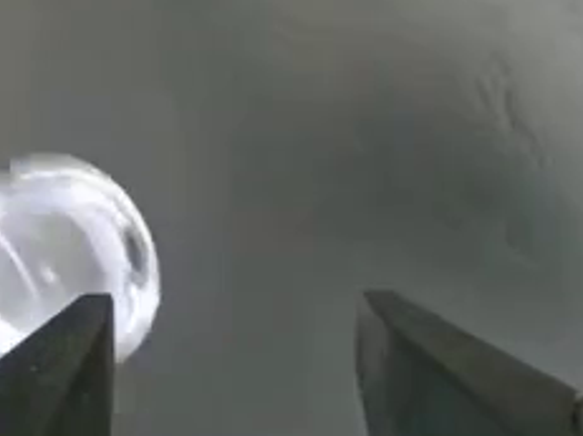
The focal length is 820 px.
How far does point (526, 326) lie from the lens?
23.5cm

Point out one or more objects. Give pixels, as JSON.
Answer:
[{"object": "clear cup", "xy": [3, 298]}]

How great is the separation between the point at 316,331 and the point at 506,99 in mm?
83

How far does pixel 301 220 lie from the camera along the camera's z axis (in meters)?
0.240

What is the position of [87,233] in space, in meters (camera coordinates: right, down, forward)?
(-0.064, 0.005, 0.251)

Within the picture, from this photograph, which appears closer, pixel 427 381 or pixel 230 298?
pixel 427 381

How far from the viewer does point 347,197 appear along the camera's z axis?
237mm

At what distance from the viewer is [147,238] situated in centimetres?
24.8

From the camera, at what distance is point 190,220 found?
0.804 ft

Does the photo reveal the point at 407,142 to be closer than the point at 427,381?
No

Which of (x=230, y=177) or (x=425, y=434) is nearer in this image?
(x=425, y=434)

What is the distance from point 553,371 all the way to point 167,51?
0.139 metres

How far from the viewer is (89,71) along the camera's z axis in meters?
0.243

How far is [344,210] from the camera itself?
0.238m

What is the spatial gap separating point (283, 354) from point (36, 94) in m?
0.110

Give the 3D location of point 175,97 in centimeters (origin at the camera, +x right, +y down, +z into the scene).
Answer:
(-3.5, -3.6, 24.0)

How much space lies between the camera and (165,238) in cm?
24.7
